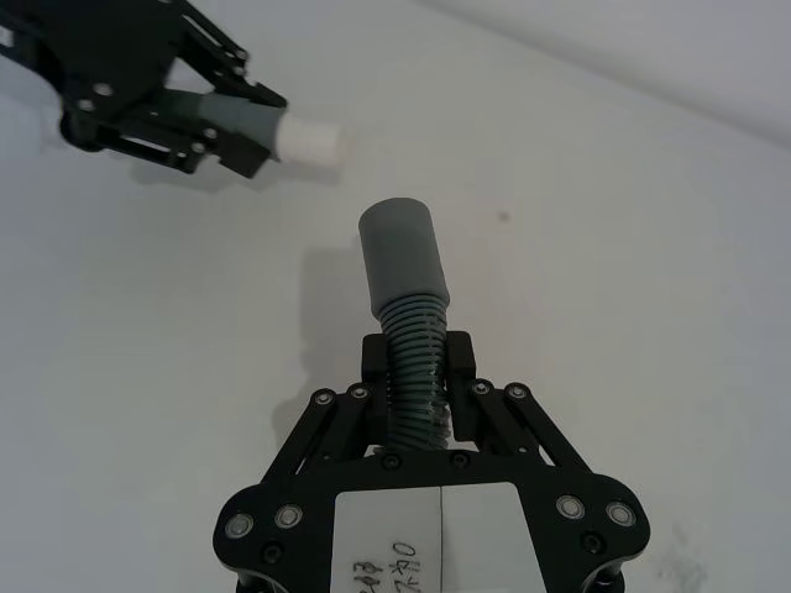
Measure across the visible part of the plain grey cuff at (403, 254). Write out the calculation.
Physical span ≈ 2.8 cm
Opposite edges: (363, 261), (438, 249)
Span in pixels = √((438 - 363)² + (261 - 249)²) = 76 px
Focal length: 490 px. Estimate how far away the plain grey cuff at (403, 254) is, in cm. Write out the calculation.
Depth = focal length · physical span / span in pixels = 490 · 2.8 / 76 = 18.1 cm
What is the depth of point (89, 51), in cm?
17.3
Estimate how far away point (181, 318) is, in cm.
22.1
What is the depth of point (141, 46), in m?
0.182
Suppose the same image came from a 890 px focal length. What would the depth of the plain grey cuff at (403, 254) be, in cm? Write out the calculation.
Depth = focal length · physical span / span in pixels = 890 · 2.8 / 76 = 32.8 cm
